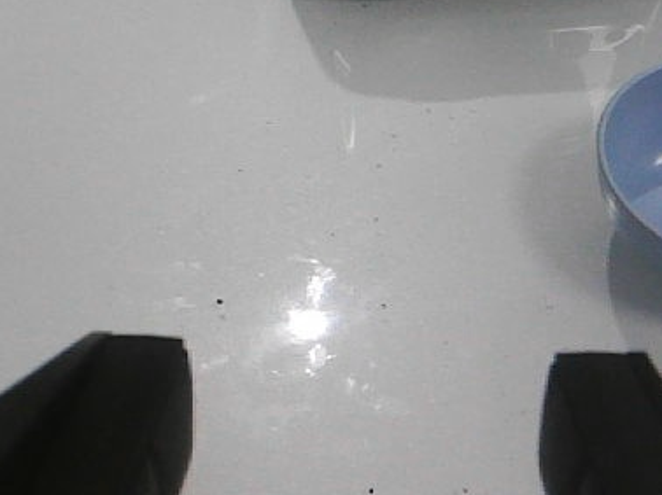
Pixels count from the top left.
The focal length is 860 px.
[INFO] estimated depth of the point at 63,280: 42.8 centimetres
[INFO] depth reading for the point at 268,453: 36.8 centimetres
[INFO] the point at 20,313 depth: 41.9 centimetres
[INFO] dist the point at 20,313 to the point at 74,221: 5.7 centimetres
